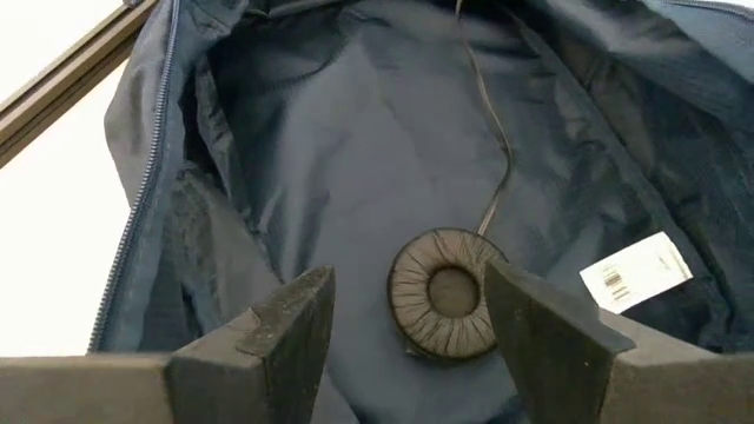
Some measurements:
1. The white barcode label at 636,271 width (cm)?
3.2
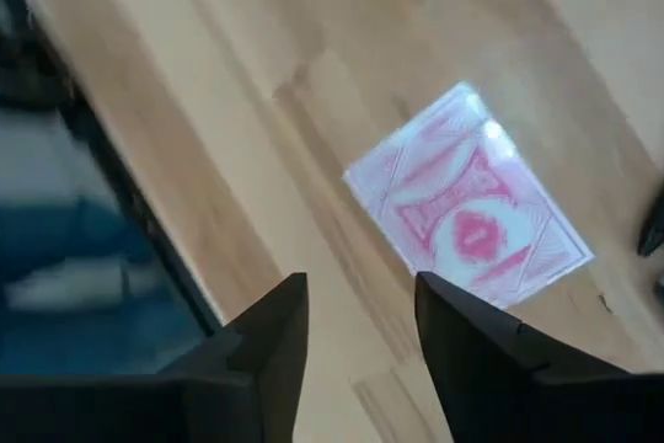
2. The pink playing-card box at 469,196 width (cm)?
6.5
